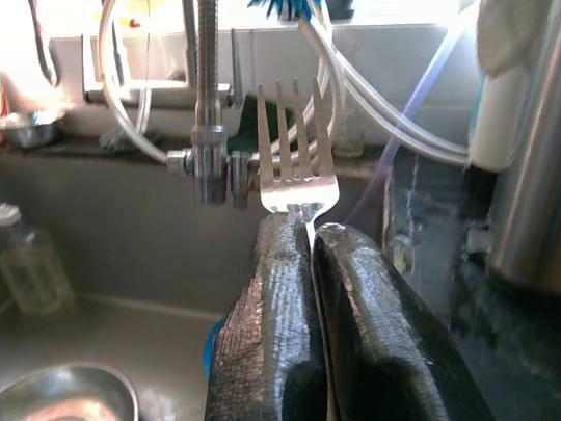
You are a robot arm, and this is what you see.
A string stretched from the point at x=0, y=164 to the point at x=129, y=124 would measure 22.6 cm.
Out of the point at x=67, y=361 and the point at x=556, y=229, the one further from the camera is the point at x=67, y=361.
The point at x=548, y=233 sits 20.2 cm from the camera.
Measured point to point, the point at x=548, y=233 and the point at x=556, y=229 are 0.4 cm apart.
